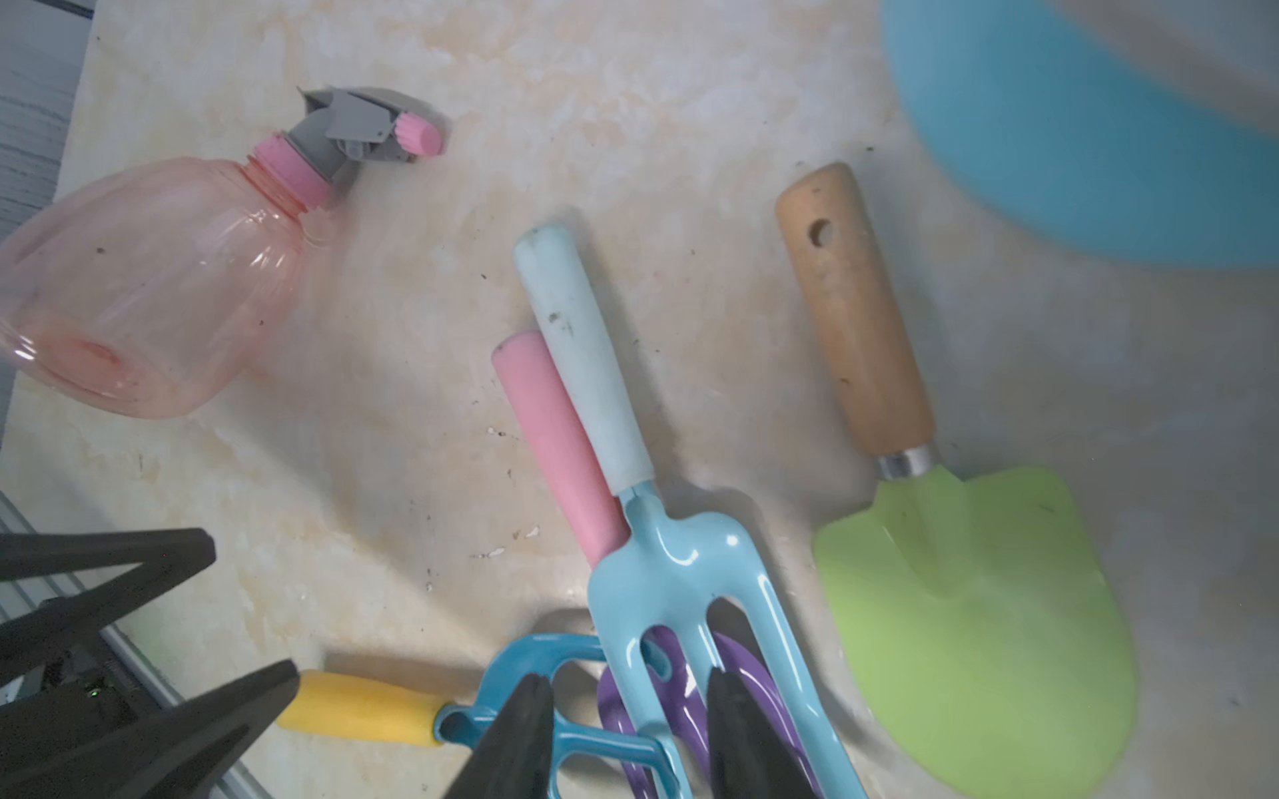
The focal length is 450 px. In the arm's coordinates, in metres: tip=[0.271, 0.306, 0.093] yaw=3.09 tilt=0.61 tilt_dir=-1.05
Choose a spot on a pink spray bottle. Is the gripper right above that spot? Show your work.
Pink spray bottle: pixel (148, 275)
Spot straight below the gripper: (697, 591)
Gap right in the image ≈ -0.221 m
Gap up in the image ≈ 0.111 m
Image right, in the arm's axes = (cos(yaw), sin(yaw)) = (cos(3.09), sin(3.09)) = (-0.999, 0.052)
Image up, in the arm's axes = (-sin(yaw), cos(yaw)) = (-0.052, -0.999)
Move = gap right · image right + gap up · image up = -0.221 · (-0.999, 0.052) + 0.111 · (-0.052, -0.999) = (0.215, -0.122) m
New position = tip + move = (0.271, 0.306) + (0.215, -0.122) = (0.486, 0.184) m
Distance to move = √(0.215² + (-0.122)²) = 0.247 m
Lined up (within 0.02 m)? 0.247 ≥ 0.02, so no
